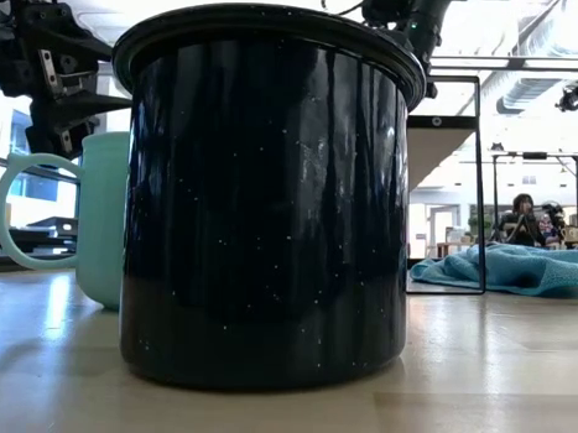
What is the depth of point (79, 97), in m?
0.385
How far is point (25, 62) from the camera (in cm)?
35.4
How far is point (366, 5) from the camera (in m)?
0.633
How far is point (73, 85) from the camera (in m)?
0.436
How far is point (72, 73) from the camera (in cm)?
42.4
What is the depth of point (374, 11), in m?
0.634
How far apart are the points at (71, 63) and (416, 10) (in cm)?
44.1
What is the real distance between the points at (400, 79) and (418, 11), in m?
0.105
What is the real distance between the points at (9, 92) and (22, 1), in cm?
7.8
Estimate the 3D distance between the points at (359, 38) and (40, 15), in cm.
39.2
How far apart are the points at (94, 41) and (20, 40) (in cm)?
5.7
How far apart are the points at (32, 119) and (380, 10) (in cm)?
48.3
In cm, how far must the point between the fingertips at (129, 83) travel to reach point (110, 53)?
2.8
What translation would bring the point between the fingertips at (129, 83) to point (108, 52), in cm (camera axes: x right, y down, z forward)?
-1.0, -2.2, -1.6
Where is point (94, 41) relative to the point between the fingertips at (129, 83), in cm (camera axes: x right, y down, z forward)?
-2.4, -3.4, -1.2
